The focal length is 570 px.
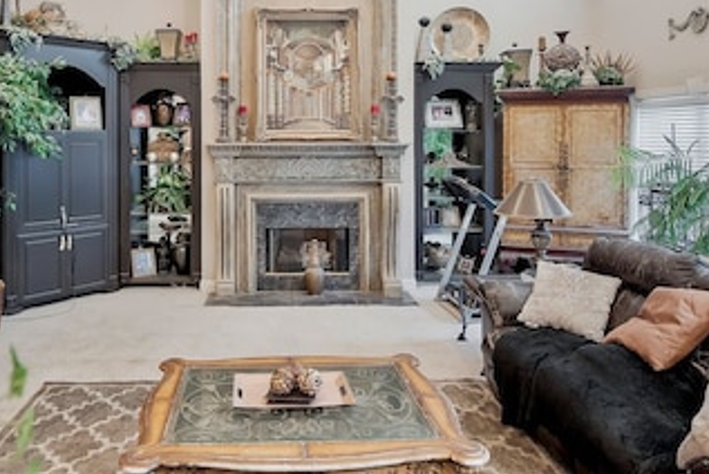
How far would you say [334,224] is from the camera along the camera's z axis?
5.78m

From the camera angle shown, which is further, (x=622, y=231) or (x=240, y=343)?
(x=622, y=231)

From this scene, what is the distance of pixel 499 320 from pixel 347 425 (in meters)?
1.54

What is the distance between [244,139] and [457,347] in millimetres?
2771

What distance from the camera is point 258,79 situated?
5.50 meters

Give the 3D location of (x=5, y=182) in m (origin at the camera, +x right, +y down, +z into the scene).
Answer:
(-3.00, -0.47, 4.47)

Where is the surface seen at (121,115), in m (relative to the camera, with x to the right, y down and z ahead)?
(-2.37, -1.24, 5.37)

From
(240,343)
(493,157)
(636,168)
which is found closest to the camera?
(240,343)

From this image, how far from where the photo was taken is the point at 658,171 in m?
4.96

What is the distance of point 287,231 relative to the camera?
231 inches

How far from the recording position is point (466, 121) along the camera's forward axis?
6.35 meters

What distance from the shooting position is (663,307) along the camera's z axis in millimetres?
3001

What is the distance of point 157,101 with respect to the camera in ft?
18.9

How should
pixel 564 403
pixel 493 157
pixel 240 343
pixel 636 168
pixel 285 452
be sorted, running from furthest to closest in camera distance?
1. pixel 493 157
2. pixel 636 168
3. pixel 240 343
4. pixel 564 403
5. pixel 285 452

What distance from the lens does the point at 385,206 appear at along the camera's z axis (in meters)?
5.77

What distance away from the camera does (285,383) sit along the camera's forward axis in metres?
2.42

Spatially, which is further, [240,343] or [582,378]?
[240,343]

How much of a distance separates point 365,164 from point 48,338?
10.7 ft

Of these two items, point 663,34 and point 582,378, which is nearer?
point 582,378

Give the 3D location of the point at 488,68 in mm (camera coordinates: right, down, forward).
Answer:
(1345, -1789, 6037)

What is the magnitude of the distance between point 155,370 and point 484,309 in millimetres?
2136

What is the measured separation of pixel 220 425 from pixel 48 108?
3.16m

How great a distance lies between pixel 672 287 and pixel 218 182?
12.5 feet
